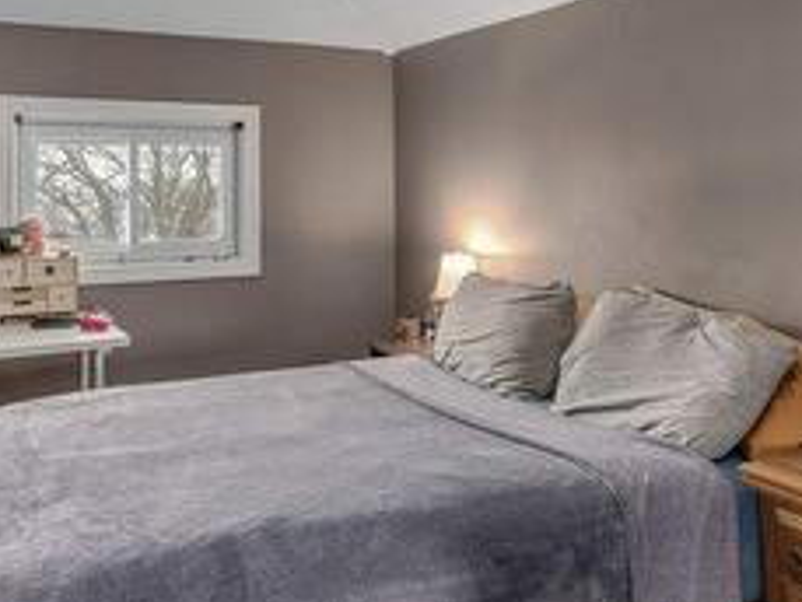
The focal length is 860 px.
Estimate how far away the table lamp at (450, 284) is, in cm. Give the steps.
Edge pixels: (475, 253), (426, 323)
Actual size ≈ 38.5 cm
Size in pixels = √((475 - 426)² + (323 - 253)²) = 85 px
Depth = focal length · actual size / size in pixels = 860 · 38.5 / 85 = 389.5 cm
